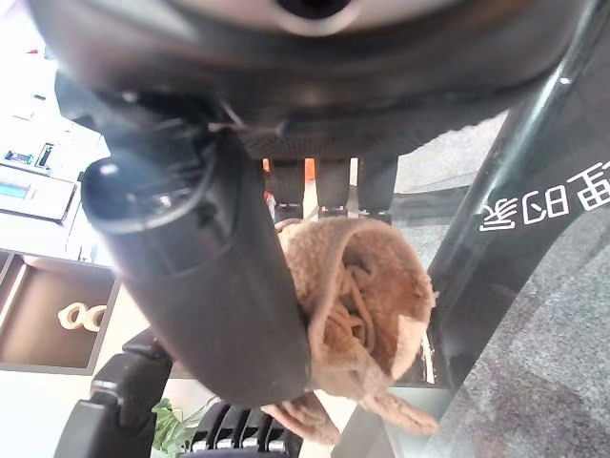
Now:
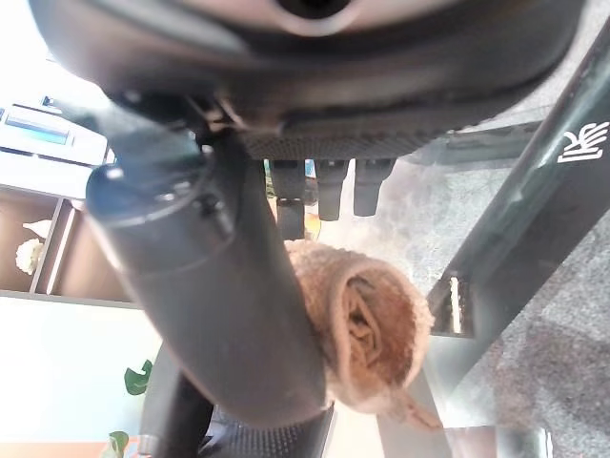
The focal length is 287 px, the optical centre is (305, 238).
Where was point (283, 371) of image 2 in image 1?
moved
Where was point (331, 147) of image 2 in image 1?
on the gripper
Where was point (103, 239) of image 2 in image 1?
on the gripper
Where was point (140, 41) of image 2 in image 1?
on the gripper
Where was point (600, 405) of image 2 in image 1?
out of view
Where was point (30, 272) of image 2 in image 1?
out of view
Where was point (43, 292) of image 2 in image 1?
out of view
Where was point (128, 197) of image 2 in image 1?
moved
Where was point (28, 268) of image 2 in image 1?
out of view
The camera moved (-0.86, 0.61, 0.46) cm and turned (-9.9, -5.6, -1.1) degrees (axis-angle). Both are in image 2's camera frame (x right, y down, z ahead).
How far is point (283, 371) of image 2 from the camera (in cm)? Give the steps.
Same point in image 1: it moved, so can't triangulate
Depth ~ 8.5 cm
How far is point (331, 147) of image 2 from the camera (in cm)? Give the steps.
Same point in image 1: it moves with the camera, so can't triangulate
Depth ~ 6.6 cm
